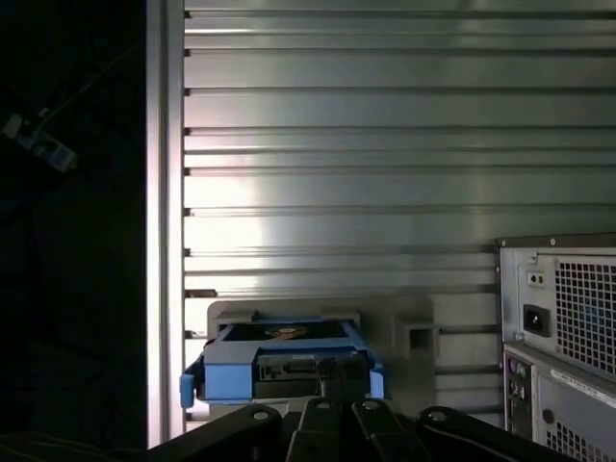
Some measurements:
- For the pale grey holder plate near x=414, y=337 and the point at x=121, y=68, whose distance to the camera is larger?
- The point at x=121, y=68.
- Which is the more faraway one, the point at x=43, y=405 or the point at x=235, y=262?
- The point at x=43, y=405.
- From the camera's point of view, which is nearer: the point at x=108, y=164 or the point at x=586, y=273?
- The point at x=586, y=273.
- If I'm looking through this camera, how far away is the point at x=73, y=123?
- 1188 millimetres.
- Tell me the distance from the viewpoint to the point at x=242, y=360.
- 218 millimetres.
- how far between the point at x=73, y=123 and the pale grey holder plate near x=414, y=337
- 1265 millimetres.
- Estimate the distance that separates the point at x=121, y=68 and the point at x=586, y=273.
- 1347 millimetres.
